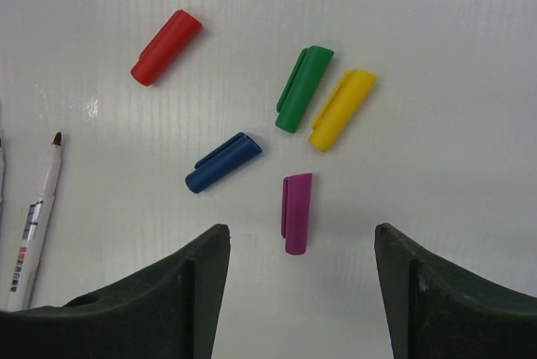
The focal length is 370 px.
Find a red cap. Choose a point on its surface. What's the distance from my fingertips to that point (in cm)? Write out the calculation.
Where the fingertips would meet: at (301, 232), depth ~ 15.0 cm
Red cap: at (166, 47), depth ~ 17.2 cm
Forward = object depth - fingertip depth = 17.2 - 15.0 = 2.2 cm
Right of the fingertips ~ -6.4 cm
Down from the fingertips ~ -8.5 cm
Distance = sqrt(forward**2 + right**2 + down**2) = sqrt(2.2**2 + (-6.4)**2 + (-8.5)**2) = 10.9 cm
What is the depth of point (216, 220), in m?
0.20
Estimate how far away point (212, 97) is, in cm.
18.3
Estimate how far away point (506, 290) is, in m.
0.08
